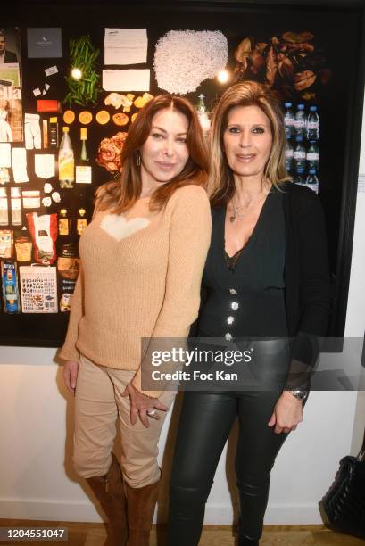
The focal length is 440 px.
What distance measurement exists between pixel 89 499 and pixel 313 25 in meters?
2.18

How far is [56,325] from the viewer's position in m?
1.86

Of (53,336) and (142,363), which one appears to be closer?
(142,363)

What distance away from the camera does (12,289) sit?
1824 millimetres

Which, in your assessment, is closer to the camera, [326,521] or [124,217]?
[124,217]

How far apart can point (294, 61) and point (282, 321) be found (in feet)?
3.19

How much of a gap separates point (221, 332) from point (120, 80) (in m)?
1.01

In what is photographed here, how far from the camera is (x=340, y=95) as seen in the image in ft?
5.45

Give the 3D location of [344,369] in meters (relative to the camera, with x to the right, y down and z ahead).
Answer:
(0.70, 0.42, 1.92)

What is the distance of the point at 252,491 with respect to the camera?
152 centimetres

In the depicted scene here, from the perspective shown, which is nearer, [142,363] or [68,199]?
[142,363]

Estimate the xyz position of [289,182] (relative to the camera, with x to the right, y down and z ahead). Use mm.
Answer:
(354, -299, 1465)

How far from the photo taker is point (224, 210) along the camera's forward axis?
1492mm

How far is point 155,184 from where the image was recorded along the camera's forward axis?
147 centimetres

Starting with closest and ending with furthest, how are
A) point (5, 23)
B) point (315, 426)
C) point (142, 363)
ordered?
1. point (142, 363)
2. point (5, 23)
3. point (315, 426)

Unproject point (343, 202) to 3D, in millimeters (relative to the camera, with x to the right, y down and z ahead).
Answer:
(621, -274, 1714)

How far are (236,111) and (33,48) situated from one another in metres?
0.82

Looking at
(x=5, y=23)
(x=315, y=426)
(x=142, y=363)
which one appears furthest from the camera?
(x=315, y=426)

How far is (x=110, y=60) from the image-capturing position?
1650 mm

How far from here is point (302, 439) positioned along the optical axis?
2.01 meters

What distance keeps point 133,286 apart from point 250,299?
37 cm

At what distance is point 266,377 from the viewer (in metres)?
1.42

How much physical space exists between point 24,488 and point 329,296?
5.34 feet
